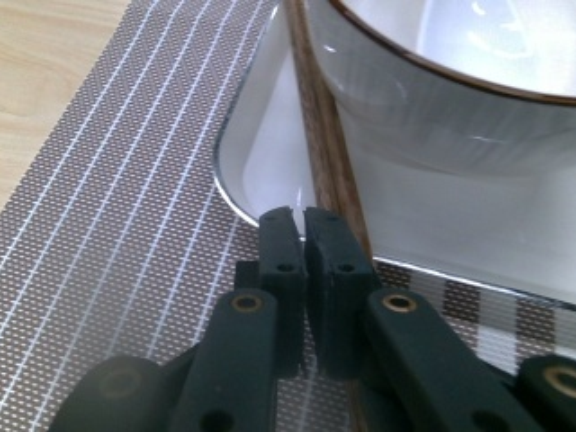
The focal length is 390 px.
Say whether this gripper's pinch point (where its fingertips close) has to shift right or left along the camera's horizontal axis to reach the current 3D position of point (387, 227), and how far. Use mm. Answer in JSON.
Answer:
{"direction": "right", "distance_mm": 33}

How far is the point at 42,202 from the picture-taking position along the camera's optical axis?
0.471 feet

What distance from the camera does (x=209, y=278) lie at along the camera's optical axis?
132 millimetres

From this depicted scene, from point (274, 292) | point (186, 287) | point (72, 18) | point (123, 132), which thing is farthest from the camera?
point (72, 18)

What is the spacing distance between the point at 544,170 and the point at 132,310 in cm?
12.8

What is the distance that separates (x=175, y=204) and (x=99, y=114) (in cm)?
5.8

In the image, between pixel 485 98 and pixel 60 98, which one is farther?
pixel 60 98

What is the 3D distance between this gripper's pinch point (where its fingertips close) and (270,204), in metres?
0.032

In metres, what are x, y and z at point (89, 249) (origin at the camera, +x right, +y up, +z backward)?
(-0.071, -0.012, -0.136)

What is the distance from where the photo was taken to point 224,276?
0.132 meters

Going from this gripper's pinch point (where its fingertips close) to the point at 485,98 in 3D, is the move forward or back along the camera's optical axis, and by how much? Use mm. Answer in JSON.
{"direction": "back", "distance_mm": 30}

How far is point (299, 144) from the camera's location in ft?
0.502

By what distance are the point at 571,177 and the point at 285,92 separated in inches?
4.41

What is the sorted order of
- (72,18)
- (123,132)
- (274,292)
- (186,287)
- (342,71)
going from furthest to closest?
(72,18), (123,132), (186,287), (342,71), (274,292)

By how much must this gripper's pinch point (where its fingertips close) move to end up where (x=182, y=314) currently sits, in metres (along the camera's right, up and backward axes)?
(-0.036, -0.026, -0.014)

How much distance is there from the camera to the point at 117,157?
0.152 meters

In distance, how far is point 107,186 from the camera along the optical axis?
147mm

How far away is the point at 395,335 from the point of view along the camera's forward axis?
63 mm

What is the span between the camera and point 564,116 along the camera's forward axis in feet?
0.269

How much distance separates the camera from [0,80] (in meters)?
0.171

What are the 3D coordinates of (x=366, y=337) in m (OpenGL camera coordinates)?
(0.015, -0.023, -0.076)

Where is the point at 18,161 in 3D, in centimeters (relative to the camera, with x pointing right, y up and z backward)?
(-11.0, 2.2, -15.3)

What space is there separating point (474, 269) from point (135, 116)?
0.142m

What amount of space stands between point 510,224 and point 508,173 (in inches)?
1.48

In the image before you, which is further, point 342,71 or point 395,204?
point 395,204

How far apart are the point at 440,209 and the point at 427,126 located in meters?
0.053
